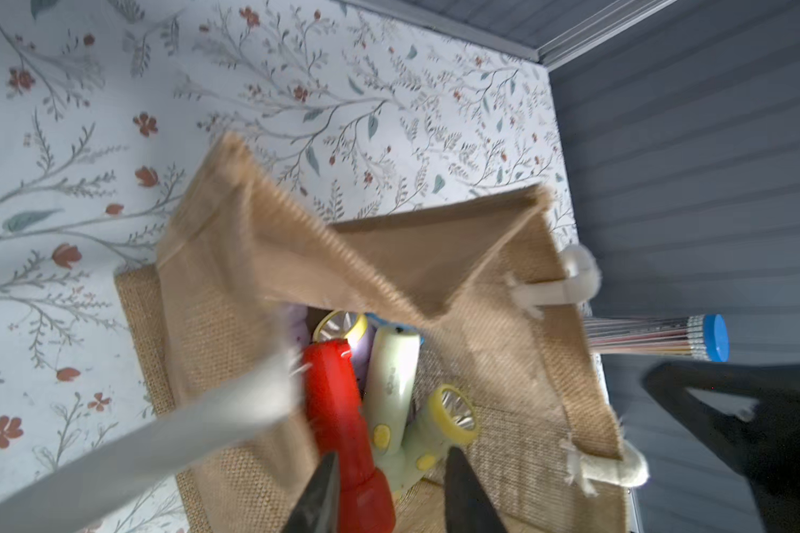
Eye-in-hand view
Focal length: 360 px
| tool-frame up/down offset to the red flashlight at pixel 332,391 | down: 71 mm |
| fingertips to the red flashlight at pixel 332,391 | 123 mm |
